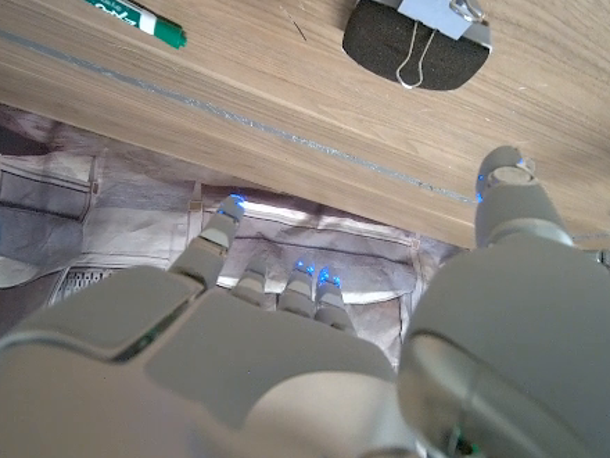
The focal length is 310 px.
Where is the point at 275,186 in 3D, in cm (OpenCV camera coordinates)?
(-6.5, -8.8, 71.0)

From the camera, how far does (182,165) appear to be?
669mm

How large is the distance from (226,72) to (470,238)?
0.66 m

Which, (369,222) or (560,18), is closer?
(560,18)

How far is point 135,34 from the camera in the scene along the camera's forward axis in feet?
1.13

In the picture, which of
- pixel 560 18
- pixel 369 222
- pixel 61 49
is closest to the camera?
pixel 560 18

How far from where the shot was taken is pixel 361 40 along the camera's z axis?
24.4 centimetres

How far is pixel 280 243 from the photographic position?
0.75 metres

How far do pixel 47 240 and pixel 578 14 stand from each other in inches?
30.83

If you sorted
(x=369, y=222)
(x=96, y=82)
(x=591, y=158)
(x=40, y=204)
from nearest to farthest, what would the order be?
(x=591, y=158)
(x=96, y=82)
(x=40, y=204)
(x=369, y=222)

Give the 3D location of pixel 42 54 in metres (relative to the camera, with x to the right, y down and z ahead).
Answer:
(-0.338, -0.207, 0.427)

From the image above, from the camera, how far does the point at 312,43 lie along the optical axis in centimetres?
29.7

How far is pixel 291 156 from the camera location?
1.781 feet

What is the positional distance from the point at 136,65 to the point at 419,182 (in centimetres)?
44.0

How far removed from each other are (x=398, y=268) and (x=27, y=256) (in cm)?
78.5

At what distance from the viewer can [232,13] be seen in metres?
0.29

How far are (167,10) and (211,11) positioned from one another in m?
0.05

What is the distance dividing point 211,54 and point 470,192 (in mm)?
436

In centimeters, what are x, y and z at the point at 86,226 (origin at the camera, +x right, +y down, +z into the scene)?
(-39.6, -0.2, 58.8)

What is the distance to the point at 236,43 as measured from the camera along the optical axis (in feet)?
1.05

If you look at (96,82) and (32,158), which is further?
(32,158)

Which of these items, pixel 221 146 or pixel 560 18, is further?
pixel 221 146

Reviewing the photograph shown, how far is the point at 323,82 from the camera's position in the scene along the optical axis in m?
0.35
